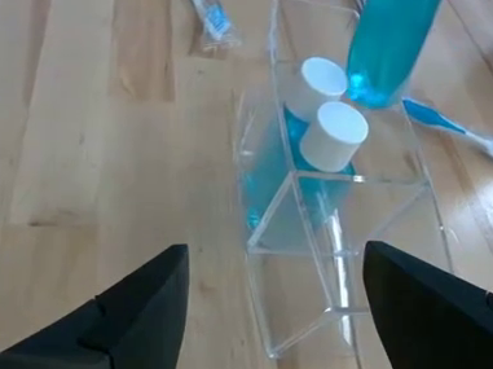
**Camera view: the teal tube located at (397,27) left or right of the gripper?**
right

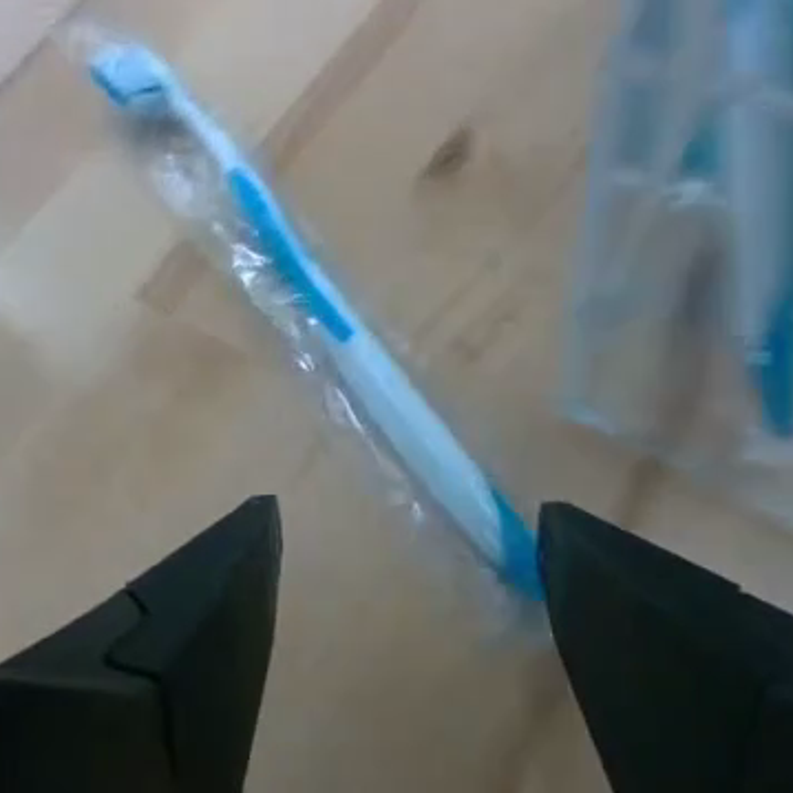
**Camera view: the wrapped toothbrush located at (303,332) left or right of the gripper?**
left

